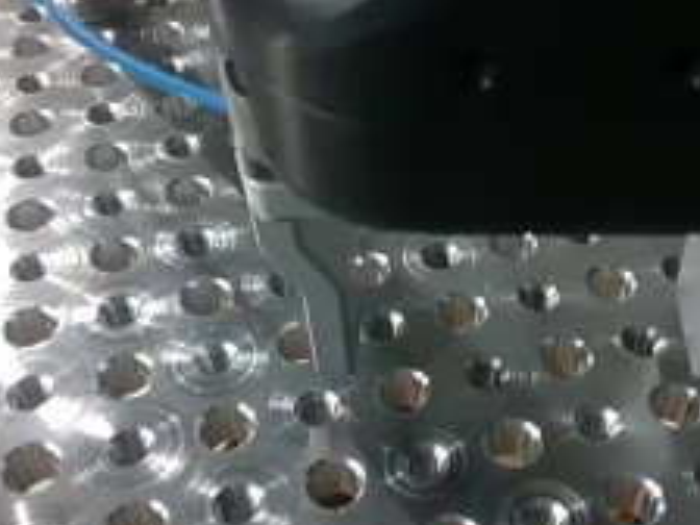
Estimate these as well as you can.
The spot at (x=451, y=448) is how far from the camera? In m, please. I'd say 0.146 m.
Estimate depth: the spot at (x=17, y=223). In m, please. 0.187 m or so.
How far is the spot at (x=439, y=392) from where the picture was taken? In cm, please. That's 15.4 cm.
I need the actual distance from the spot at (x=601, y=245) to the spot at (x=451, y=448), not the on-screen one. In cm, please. Looks like 5.4 cm.
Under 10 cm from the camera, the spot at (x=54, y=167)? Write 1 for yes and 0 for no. 0
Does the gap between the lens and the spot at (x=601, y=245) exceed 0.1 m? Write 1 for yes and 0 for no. 1
